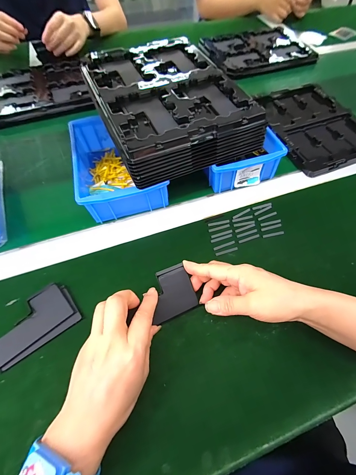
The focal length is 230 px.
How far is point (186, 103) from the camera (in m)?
0.351
